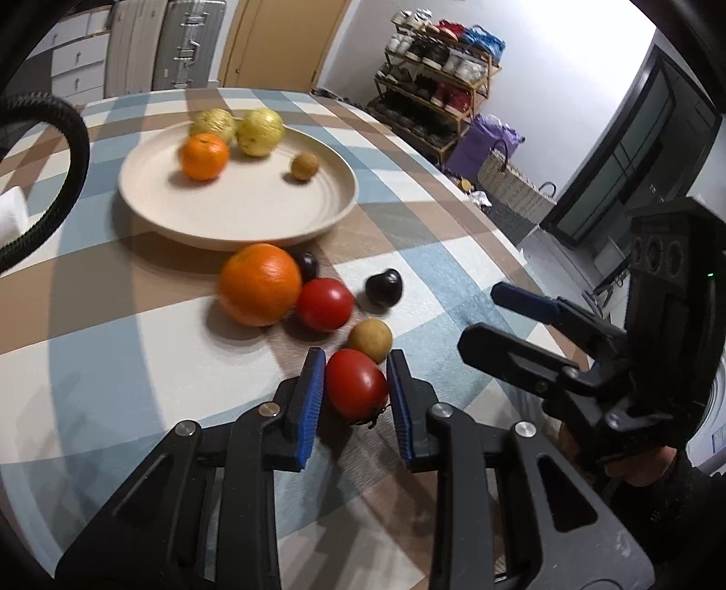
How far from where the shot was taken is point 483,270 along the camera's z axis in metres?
0.27

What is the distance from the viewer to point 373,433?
129 mm

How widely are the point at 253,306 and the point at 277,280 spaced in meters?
0.02

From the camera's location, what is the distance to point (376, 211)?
262 millimetres

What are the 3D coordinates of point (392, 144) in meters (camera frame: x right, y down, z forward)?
(0.065, -0.241, 0.436)

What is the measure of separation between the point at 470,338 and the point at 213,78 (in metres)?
2.42

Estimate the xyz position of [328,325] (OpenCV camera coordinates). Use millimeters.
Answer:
(-14, 21, 142)

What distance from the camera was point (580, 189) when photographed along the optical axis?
153.4cm

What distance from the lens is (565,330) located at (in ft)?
0.52

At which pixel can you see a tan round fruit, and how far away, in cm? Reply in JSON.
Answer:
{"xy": [370, 341], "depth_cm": 14.1}

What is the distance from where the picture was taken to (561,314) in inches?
6.42

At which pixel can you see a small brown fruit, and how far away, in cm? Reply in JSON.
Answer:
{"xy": [305, 167], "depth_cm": 22.9}

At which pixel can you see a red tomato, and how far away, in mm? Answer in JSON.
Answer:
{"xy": [326, 304], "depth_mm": 140}

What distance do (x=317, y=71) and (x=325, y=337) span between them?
274.4 centimetres

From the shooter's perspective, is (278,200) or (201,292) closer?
(201,292)

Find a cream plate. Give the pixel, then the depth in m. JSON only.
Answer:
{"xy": [254, 209], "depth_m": 0.198}

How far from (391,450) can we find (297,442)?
3.00 inches

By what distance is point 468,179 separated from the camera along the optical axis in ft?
4.20

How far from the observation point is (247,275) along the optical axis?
0.12m

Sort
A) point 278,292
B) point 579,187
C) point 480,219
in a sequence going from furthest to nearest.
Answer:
point 579,187, point 480,219, point 278,292

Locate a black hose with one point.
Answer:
(73, 150)

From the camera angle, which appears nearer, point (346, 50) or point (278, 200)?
point (278, 200)
